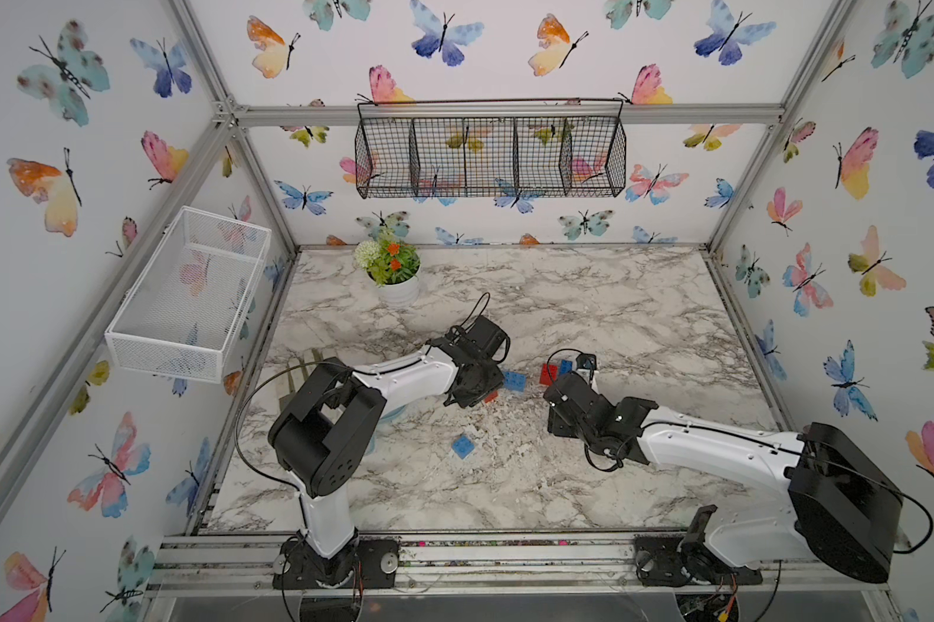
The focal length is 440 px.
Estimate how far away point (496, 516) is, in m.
0.807
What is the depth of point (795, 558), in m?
0.522
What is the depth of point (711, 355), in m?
1.019
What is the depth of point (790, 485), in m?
0.435
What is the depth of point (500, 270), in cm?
118.5
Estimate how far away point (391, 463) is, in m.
0.866
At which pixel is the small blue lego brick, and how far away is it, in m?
(463, 446), 0.872 m
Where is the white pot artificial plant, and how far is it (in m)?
(395, 267), 0.992 m
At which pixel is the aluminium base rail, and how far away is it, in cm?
(610, 556), 76.7 cm
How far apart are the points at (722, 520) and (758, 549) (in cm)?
6.3
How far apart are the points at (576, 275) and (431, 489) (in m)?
0.632
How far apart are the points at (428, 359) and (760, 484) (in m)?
0.422
